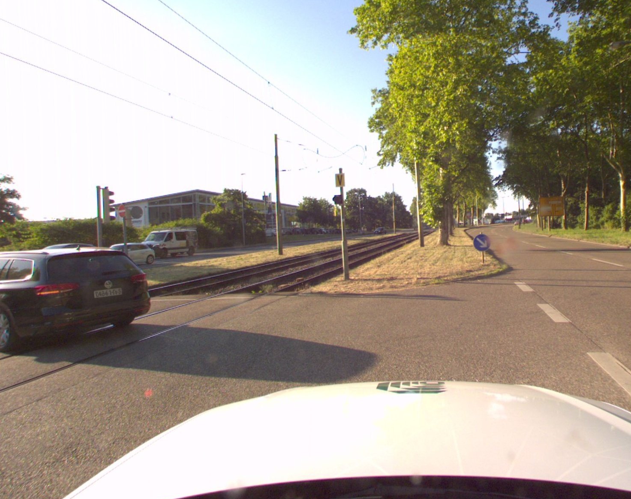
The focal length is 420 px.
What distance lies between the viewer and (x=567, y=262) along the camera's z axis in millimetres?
13655

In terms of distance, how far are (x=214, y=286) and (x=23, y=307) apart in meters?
8.00

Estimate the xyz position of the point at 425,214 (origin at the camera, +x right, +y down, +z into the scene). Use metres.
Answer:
(6.71, -2.09, 24.32)

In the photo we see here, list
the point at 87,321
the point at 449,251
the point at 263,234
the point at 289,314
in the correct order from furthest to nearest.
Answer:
the point at 263,234 > the point at 449,251 > the point at 289,314 > the point at 87,321

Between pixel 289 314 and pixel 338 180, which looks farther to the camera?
pixel 338 180

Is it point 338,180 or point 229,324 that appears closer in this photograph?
point 229,324

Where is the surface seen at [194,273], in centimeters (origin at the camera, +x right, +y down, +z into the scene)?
(-480, 93, 1911)

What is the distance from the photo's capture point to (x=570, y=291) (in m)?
7.99

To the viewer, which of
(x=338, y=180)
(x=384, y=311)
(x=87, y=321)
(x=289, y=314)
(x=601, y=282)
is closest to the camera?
(x=87, y=321)

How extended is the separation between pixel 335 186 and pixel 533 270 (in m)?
6.74

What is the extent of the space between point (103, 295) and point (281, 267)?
1325 cm

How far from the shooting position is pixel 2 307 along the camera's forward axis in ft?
24.2

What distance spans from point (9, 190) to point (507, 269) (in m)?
32.0

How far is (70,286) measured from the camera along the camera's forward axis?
22.4ft

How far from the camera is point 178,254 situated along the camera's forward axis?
4520 cm

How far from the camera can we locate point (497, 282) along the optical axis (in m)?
10.0

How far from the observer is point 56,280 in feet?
22.1

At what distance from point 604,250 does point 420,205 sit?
37.1 ft

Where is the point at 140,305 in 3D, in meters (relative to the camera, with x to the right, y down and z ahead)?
(-2.72, 0.87, 7.66)

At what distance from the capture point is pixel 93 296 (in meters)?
6.98

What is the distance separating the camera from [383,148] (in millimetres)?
45425

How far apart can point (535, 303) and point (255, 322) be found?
497 centimetres

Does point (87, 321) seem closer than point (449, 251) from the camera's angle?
Yes
